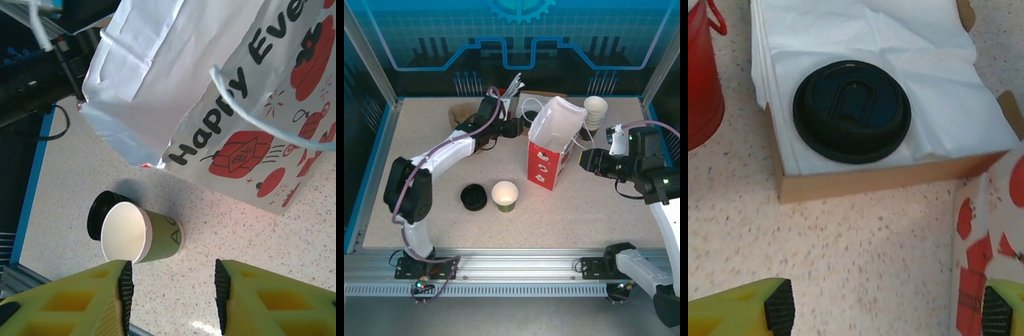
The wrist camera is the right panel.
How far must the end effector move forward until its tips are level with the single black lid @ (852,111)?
Something like 17.6 cm.

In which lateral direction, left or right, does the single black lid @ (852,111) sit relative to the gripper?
Left, no doubt.

